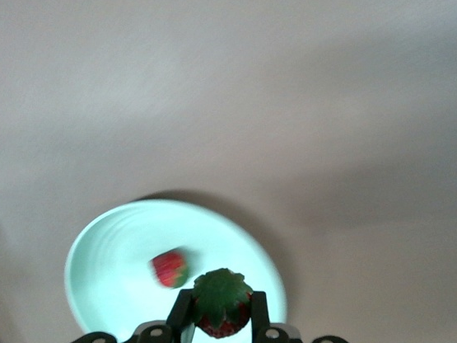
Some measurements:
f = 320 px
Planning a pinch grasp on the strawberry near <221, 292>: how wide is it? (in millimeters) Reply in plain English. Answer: About 26 mm.
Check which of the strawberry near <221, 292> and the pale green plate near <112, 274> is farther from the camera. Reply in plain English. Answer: The pale green plate, I'd say.
